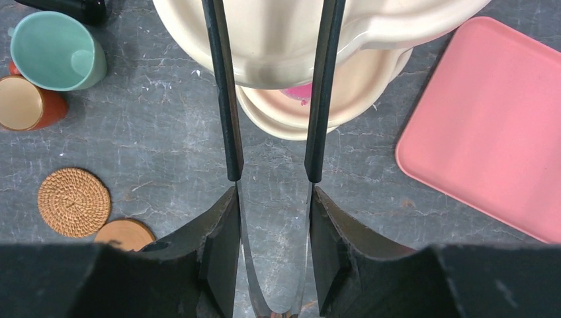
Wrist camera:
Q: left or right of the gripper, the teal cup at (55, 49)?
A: left
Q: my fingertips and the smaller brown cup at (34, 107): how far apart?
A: around 34.6 cm
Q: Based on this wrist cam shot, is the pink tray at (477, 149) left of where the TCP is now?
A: no
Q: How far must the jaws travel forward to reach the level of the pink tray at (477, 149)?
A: around 16.9 cm
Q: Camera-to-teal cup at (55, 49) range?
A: around 35.4 cm
